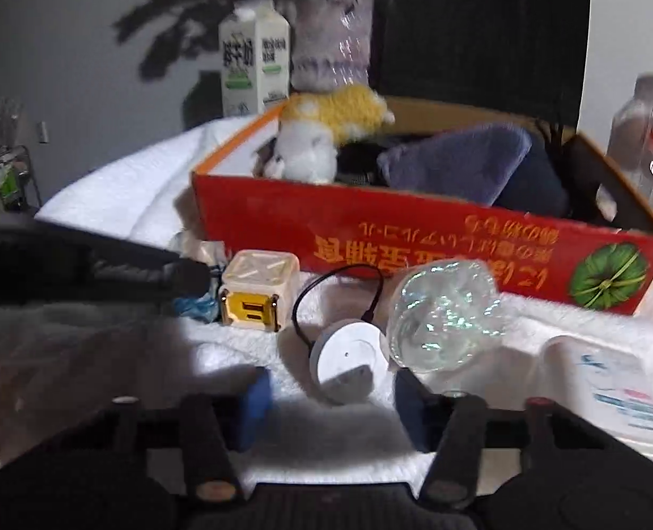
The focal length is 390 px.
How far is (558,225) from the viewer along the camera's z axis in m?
0.20

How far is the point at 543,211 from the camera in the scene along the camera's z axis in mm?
274

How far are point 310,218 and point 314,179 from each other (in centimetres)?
8.1

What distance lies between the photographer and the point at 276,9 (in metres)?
0.58

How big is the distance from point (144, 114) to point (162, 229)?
72.5 cm

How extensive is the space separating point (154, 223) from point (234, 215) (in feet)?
0.30

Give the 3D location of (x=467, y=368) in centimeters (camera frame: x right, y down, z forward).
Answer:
(7.1, 5.2, 18.5)

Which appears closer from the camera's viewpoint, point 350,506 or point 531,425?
point 350,506

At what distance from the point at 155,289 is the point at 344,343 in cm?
8.7

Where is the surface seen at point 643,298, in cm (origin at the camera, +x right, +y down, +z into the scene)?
(23.4, 2.2, 22.1)

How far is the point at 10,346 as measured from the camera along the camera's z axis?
0.593 ft

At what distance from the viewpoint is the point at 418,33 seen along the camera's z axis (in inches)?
16.31

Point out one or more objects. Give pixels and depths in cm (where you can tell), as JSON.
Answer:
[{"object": "clear crinkled ball", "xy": [444, 319]}, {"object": "white plastic box", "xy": [614, 378], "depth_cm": 12.2}, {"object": "cream-and-yellow cube", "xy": [255, 290], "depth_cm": 21.4}, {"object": "red cardboard box", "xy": [385, 240], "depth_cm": 23.7}, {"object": "black cord", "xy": [380, 289]}]

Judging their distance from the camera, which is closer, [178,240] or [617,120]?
[178,240]

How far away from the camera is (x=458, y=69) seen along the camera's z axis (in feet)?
1.36

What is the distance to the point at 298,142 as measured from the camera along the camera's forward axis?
32.5 cm

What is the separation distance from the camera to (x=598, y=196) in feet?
0.95

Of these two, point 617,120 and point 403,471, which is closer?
point 403,471
